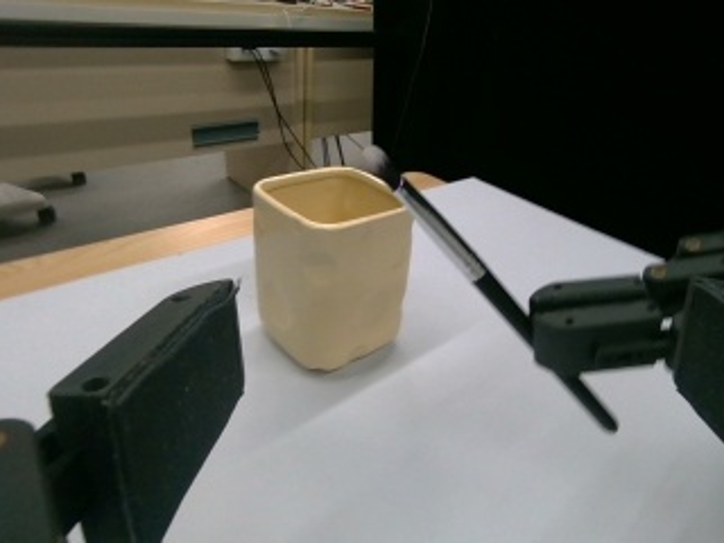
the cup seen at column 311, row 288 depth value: 27.9 cm
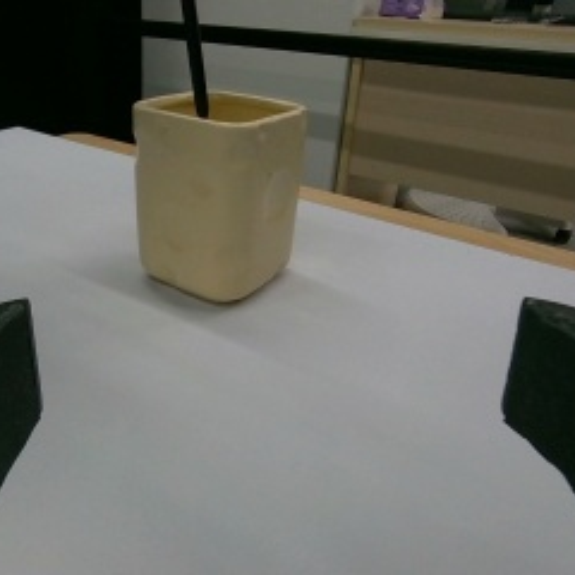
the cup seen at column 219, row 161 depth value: 26.6 cm
